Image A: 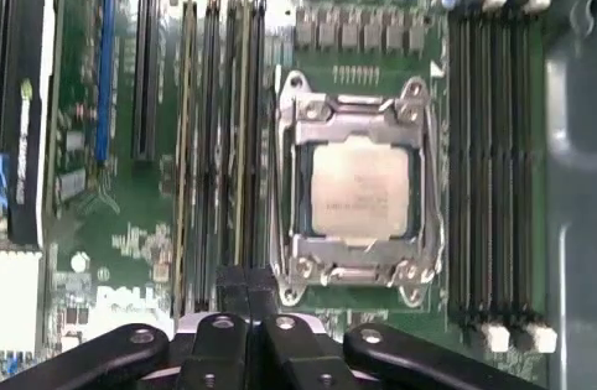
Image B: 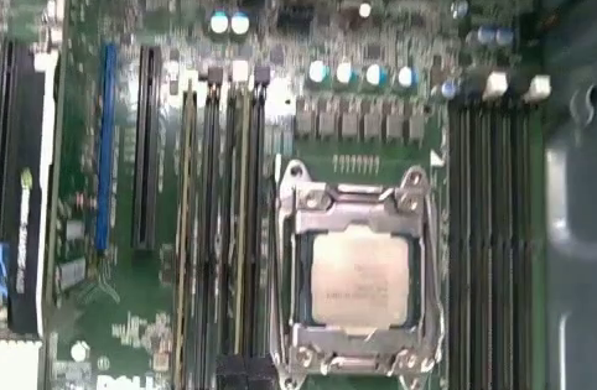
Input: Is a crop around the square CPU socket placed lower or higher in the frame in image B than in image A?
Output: lower
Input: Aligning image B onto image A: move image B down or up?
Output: up
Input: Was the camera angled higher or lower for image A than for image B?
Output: lower
